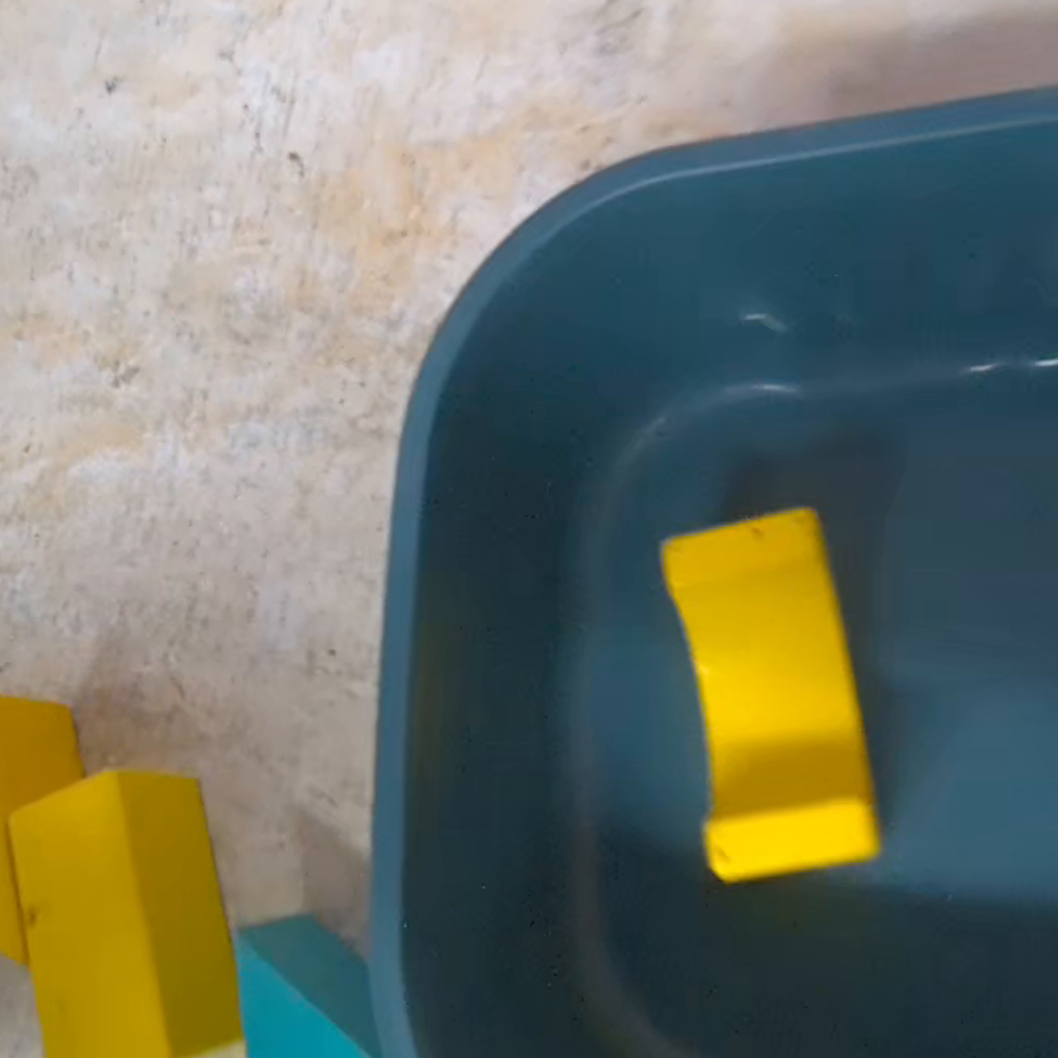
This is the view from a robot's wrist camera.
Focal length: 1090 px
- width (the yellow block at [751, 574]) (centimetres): 2.6
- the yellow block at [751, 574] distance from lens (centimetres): 19.1
